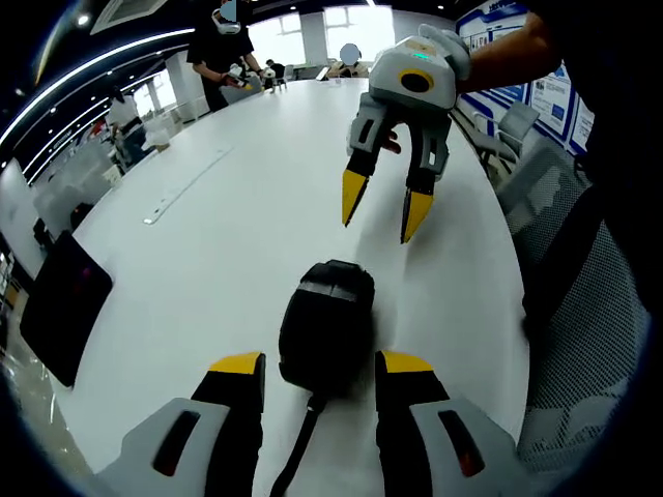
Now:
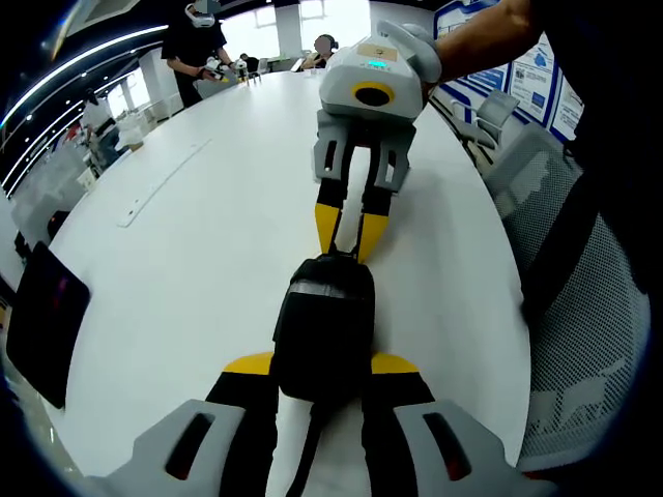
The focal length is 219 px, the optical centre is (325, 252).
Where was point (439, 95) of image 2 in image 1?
[462, 106]
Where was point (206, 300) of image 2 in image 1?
[226, 293]
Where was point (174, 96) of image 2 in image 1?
[200, 99]
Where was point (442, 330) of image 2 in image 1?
[443, 335]
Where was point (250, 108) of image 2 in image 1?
[276, 114]
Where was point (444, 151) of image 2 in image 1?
[460, 164]
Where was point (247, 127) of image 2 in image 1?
[272, 135]
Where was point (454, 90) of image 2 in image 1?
[476, 101]
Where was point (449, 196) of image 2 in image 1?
[461, 208]
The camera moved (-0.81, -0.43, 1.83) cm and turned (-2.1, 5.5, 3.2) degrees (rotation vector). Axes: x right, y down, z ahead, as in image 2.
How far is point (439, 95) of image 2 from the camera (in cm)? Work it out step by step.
In image 1: (462, 106)
Lens distortion: too large to triangulate
Depth by eye ≈ 282.7 cm
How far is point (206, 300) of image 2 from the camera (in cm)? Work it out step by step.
In image 1: (226, 293)
Lens distortion: too large to triangulate
Depth by eye ≈ 18.8 cm
